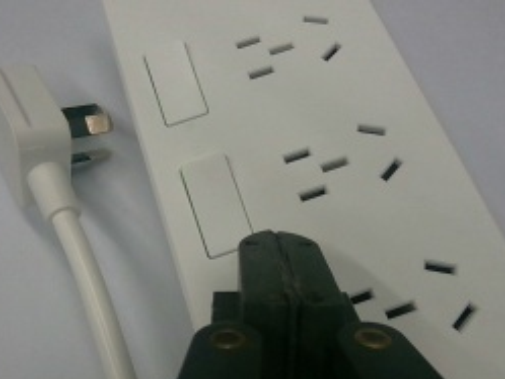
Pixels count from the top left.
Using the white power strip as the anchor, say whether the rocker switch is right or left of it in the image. left
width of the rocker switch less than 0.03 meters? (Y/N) Y
